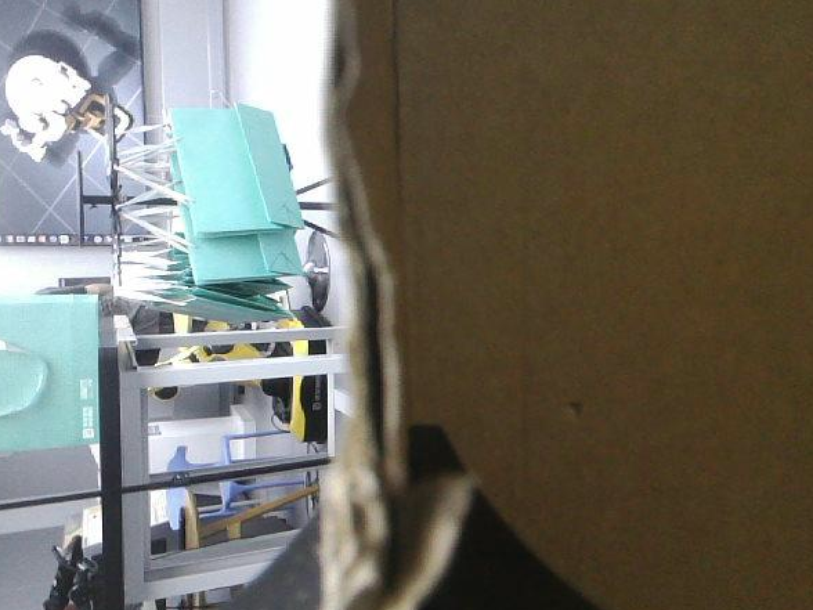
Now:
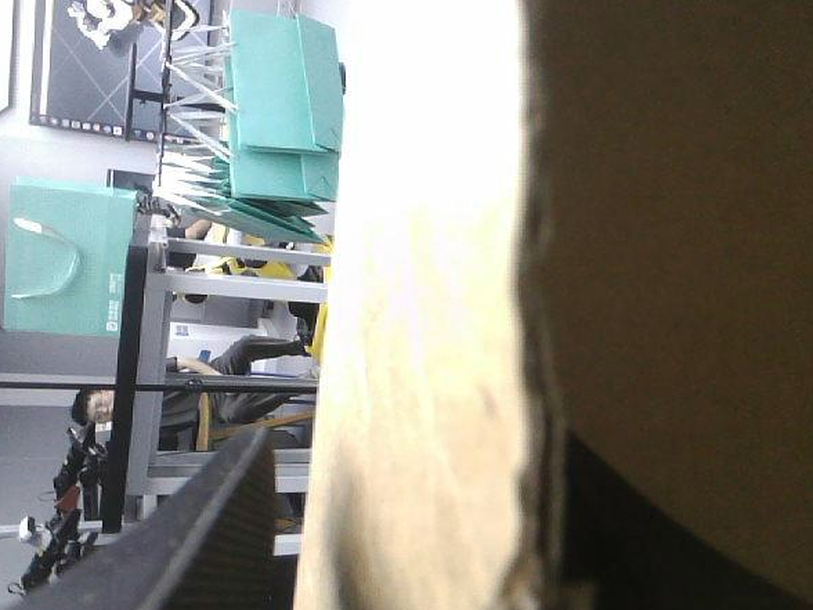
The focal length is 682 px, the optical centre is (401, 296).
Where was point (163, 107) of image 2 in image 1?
[115, 208]
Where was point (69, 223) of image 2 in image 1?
[33, 336]
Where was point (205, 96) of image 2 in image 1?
[156, 191]
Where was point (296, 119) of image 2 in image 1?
[248, 201]
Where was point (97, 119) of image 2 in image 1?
[42, 231]
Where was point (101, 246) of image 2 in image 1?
[68, 354]
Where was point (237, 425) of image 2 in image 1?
[224, 517]
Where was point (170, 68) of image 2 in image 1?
[118, 170]
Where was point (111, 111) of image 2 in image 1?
[55, 221]
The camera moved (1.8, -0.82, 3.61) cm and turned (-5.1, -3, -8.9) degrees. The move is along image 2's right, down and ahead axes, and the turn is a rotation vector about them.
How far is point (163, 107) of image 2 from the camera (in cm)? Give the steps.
In image 1: (115, 208)
Lens distortion: small
Corrected for the turn = (115, 208) rotated by (5.1, 3, 8.9) degrees = (173, 107)
Shift in x = 173 - 163 = 10 px
Pixels from centre = 173 - 401 = -228 px
Depth = (focal length * move right - pixels from centre * move ahead) / shift = (682 * 1.8 - (-228) * 3.61) / 10 = (1227.6 - (-823.08)) / 10 = 2050.68 / 10 = 205.1 cm
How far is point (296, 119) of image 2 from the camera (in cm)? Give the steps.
In image 1: (248, 201)
Lens distortion: small
Corrected for the turn = (248, 201) rotated by (5.1, 3, 8.9) degrees = (304, 120)
Shift in x = 304 - 296 = 8 px, too small to triangulate
Estimated depth ≈ 193.6 cm
